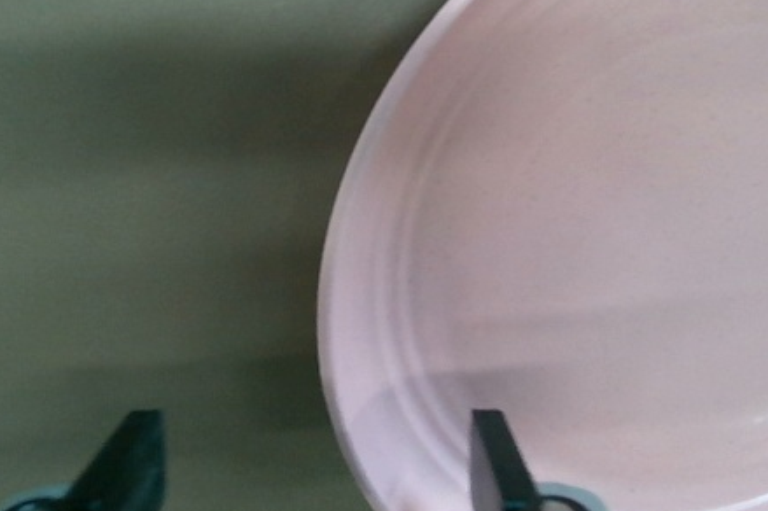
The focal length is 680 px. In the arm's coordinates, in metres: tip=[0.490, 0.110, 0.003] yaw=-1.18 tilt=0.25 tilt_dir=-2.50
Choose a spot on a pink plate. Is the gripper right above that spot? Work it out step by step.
Pink plate: at (623, 221)
Spot straight below the gripper: (315, 415)
Gap right in the image ≈ 0.075 m
Gap up in the image ≈ 0.049 m
Image right, in the arm's axes = (cos(yaw), sin(yaw)) = (cos(-1.18), sin(-1.18)) = (0.381, -0.925)
Image up, in the arm's axes = (-sin(yaw), cos(yaw)) = (0.925, 0.381)
Move = gap right × image right + gap up × image up = 0.075 × (0.381, -0.925) + 0.049 × (0.925, 0.381) = (0.074, -0.051) m
New position = tip + move = (0.490, 0.110) + (0.074, -0.051) = (0.564, 0.059) m
Length of the move = √(0.074² + (-0.051)²) = 0.090 m
Lined up (within 0.02 m)? 0.090 ≥ 0.02, so no
